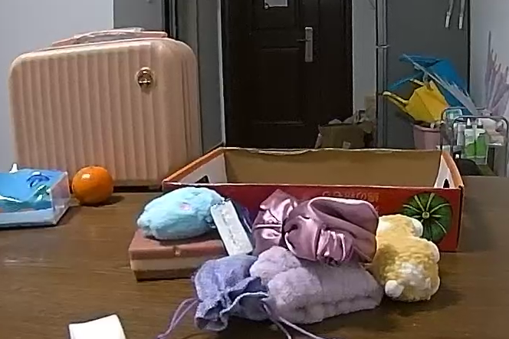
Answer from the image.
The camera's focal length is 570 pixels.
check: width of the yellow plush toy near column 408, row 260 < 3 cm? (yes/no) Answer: No.
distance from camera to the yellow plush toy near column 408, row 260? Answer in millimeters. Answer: 465 mm.
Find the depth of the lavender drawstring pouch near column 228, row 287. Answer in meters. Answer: 0.425 m.
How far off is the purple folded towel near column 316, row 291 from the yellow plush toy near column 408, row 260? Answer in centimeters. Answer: 8.4 cm.
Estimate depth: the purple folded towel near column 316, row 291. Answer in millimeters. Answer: 433 mm.
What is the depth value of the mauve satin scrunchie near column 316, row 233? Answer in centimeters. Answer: 42.9 cm.
